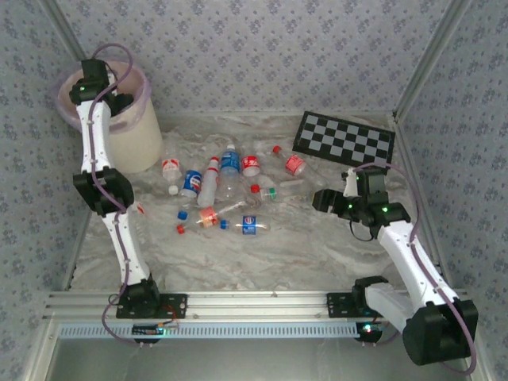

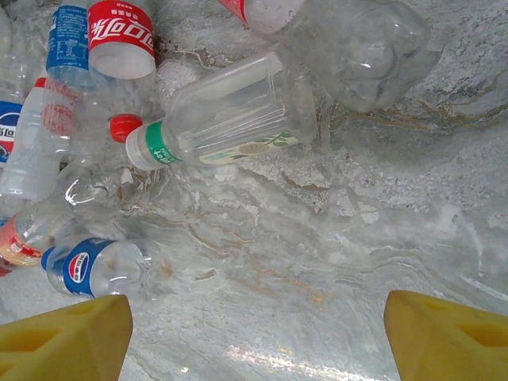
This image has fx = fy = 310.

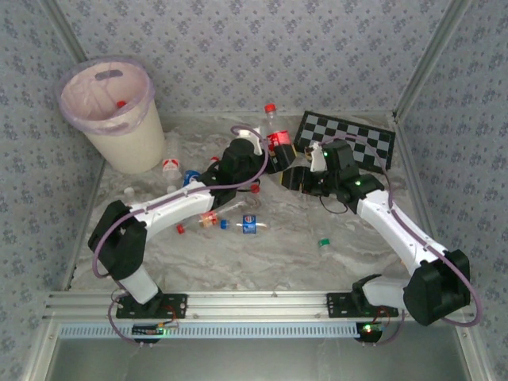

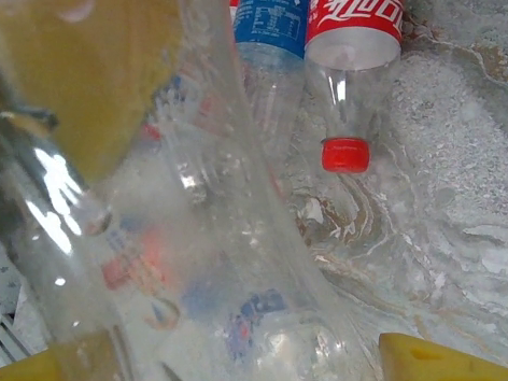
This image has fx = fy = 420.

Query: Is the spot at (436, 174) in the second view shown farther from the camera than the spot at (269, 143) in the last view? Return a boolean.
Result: false
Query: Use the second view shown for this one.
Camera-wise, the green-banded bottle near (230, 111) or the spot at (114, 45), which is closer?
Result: the green-banded bottle near (230, 111)
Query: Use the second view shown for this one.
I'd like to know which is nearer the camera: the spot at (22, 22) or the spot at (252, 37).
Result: the spot at (252, 37)
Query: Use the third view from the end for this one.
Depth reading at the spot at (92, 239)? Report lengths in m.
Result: 0.29m
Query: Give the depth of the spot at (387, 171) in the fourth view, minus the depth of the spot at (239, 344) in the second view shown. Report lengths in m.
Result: 0.04m
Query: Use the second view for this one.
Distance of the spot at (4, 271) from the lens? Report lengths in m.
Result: 0.39m
